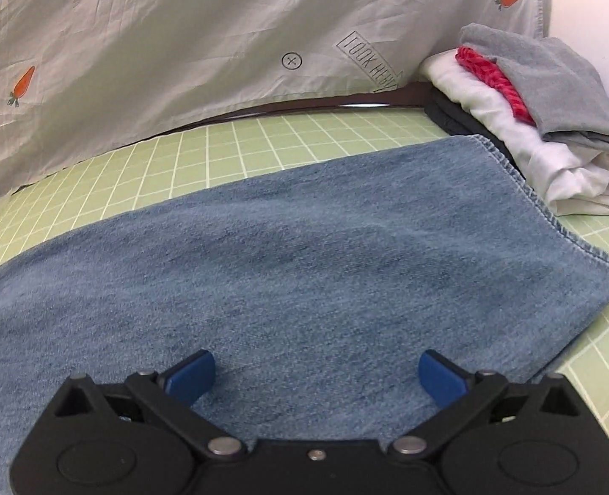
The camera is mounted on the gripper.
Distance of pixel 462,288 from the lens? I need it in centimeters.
About 17 centimeters.

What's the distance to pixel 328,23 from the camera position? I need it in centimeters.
About 37 centimeters.

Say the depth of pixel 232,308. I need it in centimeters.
About 16 centimeters.

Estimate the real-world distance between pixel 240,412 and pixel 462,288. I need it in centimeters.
About 14 centimeters.

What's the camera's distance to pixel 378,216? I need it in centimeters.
About 22 centimeters.

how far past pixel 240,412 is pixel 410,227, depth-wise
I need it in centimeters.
About 9 centimeters.

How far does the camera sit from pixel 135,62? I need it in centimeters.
About 34 centimeters.

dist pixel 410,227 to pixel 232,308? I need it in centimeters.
About 13 centimeters.

